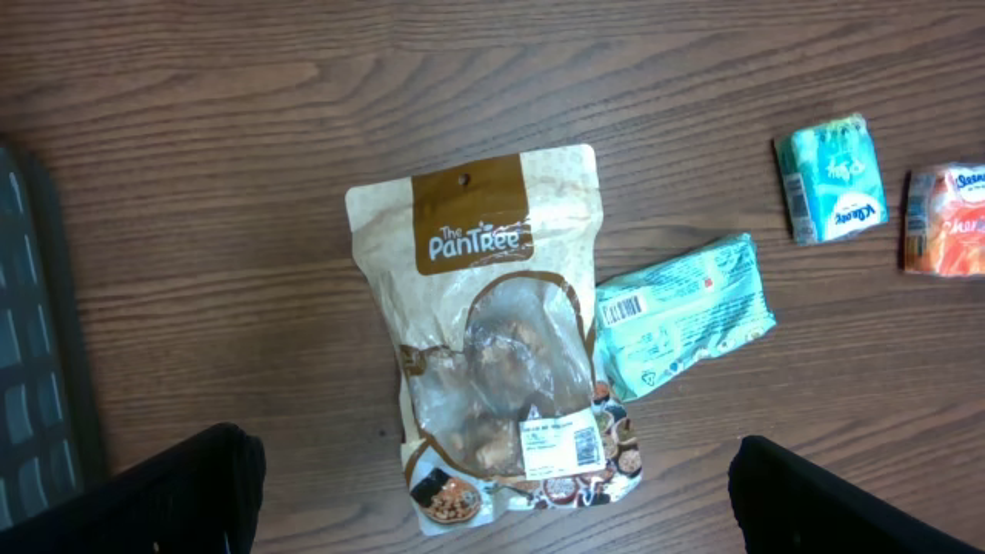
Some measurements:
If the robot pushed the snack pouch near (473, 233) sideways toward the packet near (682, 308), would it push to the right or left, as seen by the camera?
right

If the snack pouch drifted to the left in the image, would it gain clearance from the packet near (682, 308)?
yes

